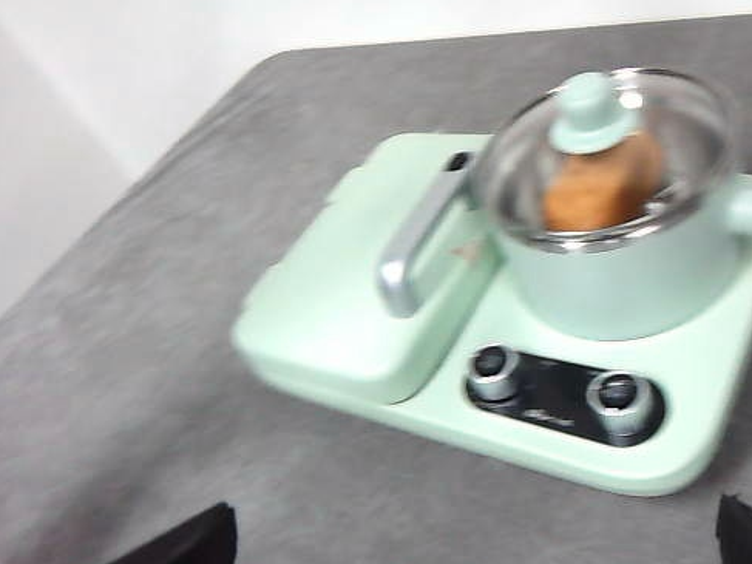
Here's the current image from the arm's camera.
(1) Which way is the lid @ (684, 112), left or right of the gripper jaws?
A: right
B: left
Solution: A: right
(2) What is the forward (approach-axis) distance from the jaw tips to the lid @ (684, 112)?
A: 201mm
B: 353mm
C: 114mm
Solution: B: 353mm
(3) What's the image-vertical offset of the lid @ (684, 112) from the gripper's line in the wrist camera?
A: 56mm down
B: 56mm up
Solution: B: 56mm up
